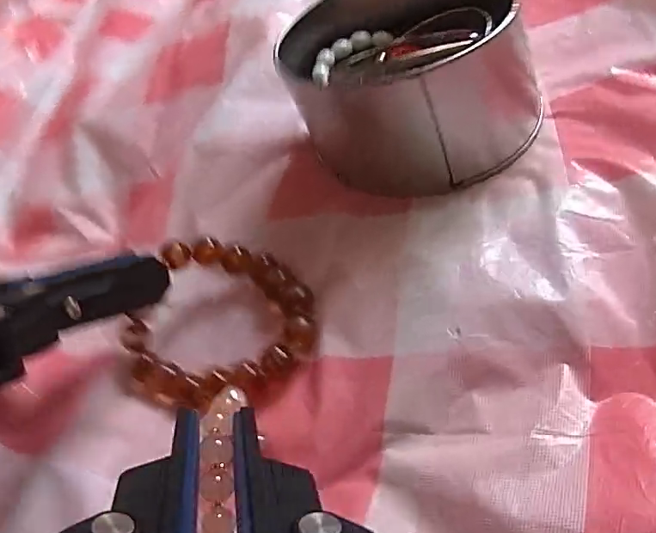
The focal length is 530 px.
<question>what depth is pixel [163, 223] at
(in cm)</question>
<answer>Its depth is about 23.3 cm.</answer>
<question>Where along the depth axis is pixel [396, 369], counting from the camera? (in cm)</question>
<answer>About 14.7 cm from the camera.</answer>
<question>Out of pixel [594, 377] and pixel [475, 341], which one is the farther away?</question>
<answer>Pixel [475, 341] is farther.</answer>
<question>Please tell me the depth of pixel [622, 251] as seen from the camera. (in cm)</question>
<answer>Its depth is about 13.6 cm.</answer>
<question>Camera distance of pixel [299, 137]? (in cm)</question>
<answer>Estimated at 23.0 cm.</answer>
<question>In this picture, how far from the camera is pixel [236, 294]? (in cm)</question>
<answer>Estimated at 19.0 cm.</answer>
